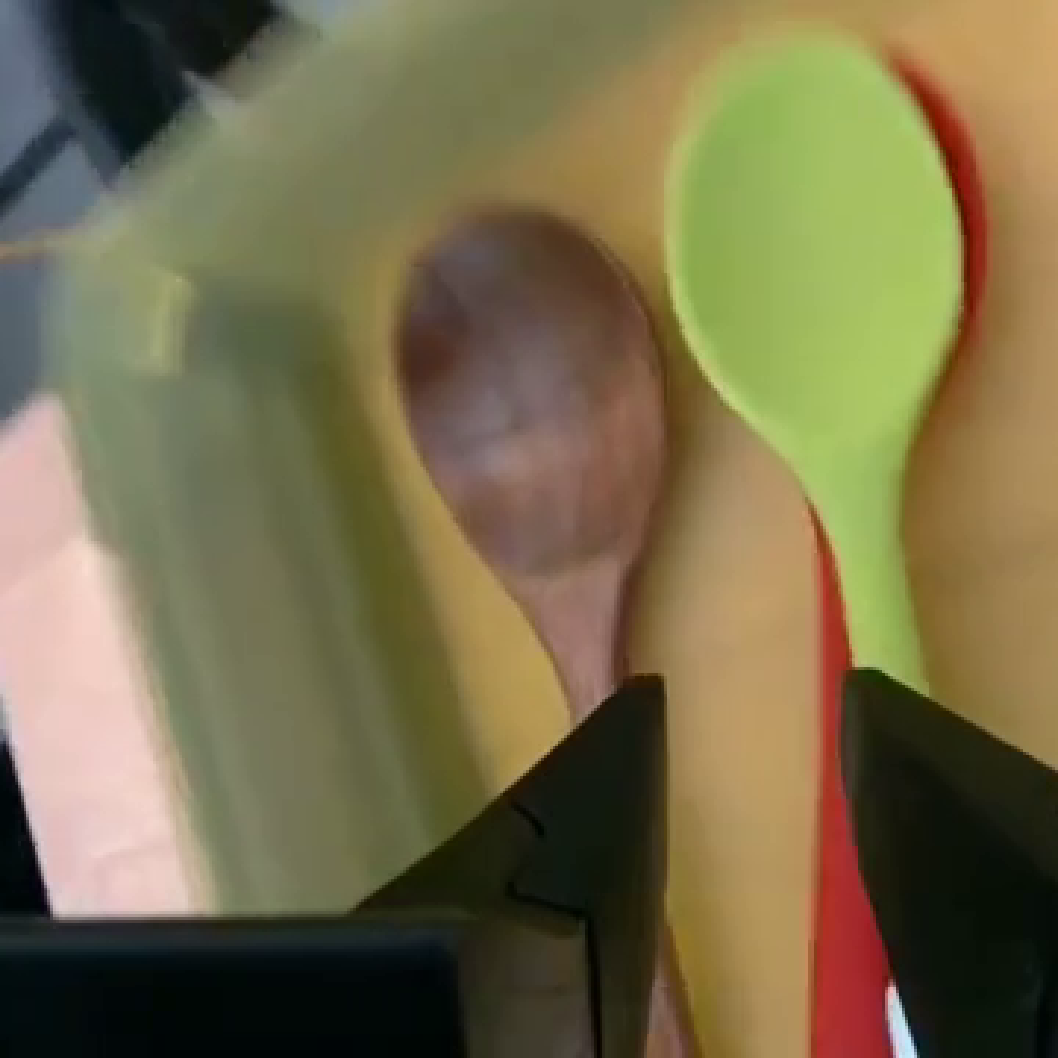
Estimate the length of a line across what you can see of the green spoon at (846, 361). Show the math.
Real size ≈ 4.0 cm
Endpoints: (695, 361), (947, 361)
Apparent size = 947 - 695 = 252 px
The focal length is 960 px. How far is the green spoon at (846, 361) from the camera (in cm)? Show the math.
Depth = focal length × real size / apparent size = 960 × 4.0 / 252 = 15.2 cm
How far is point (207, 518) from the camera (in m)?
0.199
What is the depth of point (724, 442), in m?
0.184
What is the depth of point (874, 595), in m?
0.150
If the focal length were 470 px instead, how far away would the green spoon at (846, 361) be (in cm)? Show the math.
Depth = focal length × real size / apparent size = 470 × 4.0 / 252 = 7.5 cm
